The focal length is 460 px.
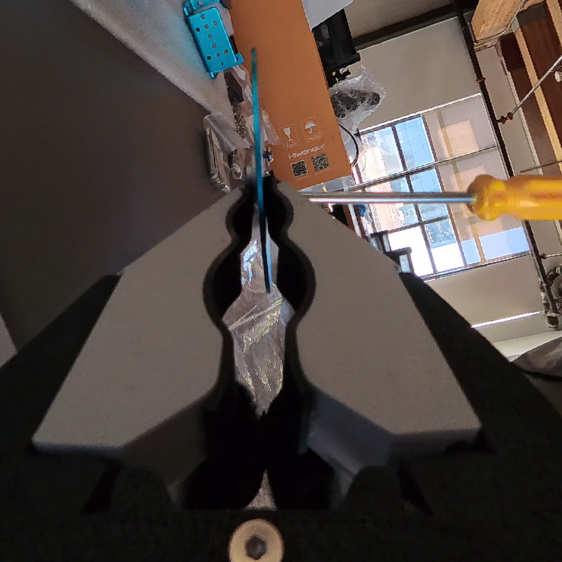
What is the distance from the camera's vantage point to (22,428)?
0.07m

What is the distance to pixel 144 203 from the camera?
205 mm

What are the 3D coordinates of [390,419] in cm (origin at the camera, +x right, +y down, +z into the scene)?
(1.5, 1.9, 7.1)

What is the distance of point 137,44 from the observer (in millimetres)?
225

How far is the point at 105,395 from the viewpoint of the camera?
72 millimetres

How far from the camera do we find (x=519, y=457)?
0.07 m

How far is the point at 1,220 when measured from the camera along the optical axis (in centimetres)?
12.2

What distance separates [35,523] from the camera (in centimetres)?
5.8

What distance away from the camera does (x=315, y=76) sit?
48.5cm

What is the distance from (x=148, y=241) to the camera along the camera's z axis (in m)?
0.20
